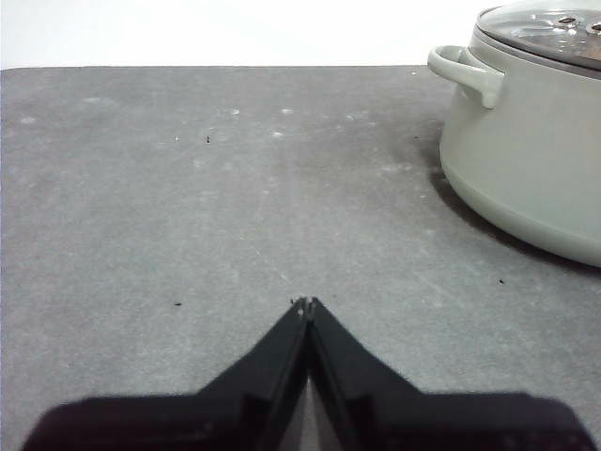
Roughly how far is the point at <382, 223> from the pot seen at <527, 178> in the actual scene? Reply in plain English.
Going straight from the point at <382, 223> to the pot seen at <527, 178> covers 0.111 m.
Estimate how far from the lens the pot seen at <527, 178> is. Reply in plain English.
The estimated depth of the pot seen at <527, 178> from the camera is 0.290 m.
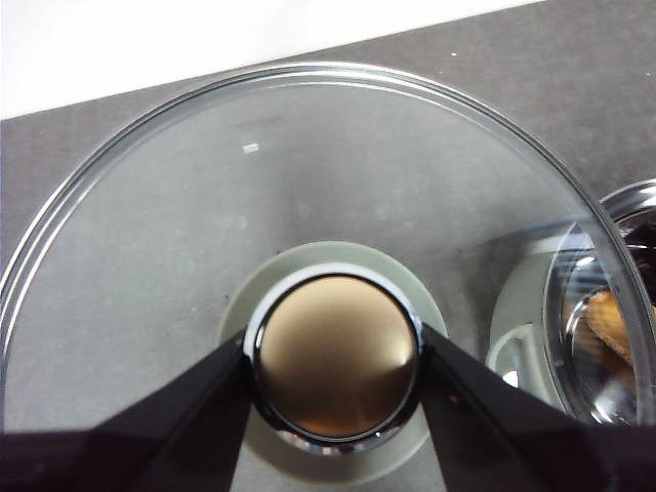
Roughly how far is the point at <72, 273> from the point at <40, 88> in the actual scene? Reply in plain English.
Going straight from the point at <72, 273> to the point at <40, 88> covers 0.223 m.
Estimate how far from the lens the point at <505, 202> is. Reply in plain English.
The estimated depth of the point at <505, 202> from the camera is 0.503 m.
